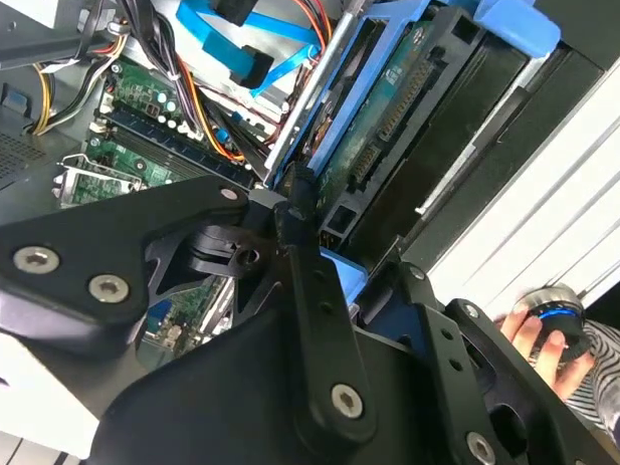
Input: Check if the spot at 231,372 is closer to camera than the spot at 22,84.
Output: Yep.
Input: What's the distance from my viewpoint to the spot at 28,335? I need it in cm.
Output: 6.3 cm.
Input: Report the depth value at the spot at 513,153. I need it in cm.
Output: 18.3 cm.
